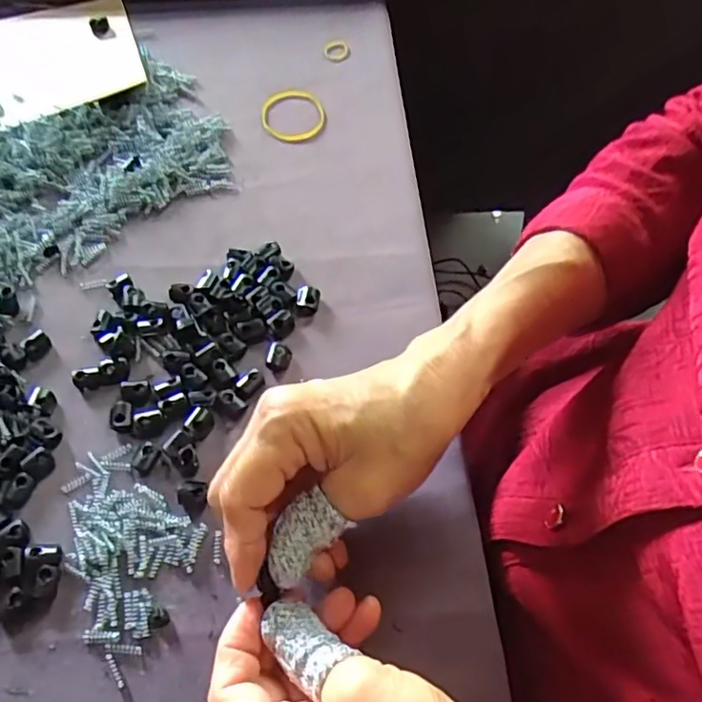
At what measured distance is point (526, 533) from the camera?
0.280 m

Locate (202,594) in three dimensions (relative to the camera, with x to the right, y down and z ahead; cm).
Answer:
(-6.9, 11.2, 26.2)

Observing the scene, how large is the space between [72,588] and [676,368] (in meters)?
0.284

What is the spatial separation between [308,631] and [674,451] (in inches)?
6.24

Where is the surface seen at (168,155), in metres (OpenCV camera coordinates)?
(-0.122, -0.128, 0.403)

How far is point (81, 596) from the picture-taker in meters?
0.256

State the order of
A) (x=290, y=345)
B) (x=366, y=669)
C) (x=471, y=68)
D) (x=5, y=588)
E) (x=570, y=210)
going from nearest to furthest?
1. (x=366, y=669)
2. (x=5, y=588)
3. (x=570, y=210)
4. (x=290, y=345)
5. (x=471, y=68)

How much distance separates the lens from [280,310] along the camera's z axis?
34.2 centimetres

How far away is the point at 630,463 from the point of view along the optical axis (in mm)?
248

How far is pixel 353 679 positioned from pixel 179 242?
0.273 meters

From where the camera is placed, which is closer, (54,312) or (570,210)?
(570,210)

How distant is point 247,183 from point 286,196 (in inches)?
1.09

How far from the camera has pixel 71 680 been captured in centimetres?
23.9

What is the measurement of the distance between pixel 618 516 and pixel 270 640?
0.481 ft

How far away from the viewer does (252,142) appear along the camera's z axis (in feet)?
1.400

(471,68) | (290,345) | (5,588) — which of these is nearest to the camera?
(5,588)

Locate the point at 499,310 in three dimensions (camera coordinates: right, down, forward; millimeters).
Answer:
(63, -16, 265)

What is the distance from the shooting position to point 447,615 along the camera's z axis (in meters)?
0.260

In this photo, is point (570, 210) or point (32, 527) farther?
point (570, 210)

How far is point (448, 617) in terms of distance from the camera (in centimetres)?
26.0

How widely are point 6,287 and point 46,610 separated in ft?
0.608

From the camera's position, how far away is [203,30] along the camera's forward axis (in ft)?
1.603
